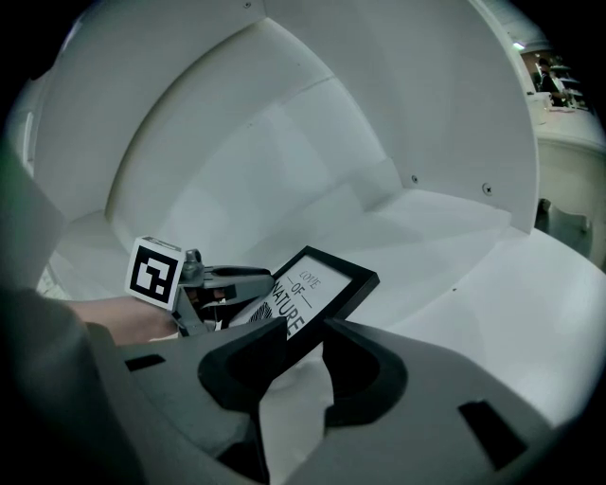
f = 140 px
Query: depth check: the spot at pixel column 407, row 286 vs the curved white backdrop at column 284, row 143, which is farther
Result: The curved white backdrop at column 284, row 143.
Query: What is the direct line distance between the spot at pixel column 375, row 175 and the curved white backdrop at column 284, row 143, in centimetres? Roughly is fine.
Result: 18 cm.
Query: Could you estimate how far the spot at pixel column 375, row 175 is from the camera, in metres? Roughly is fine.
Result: 0.24 m.
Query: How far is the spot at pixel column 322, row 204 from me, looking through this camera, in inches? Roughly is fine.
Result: 10 in.
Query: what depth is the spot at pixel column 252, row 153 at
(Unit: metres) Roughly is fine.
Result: 0.24 m.
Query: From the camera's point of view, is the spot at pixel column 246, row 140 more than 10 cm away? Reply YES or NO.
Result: YES.
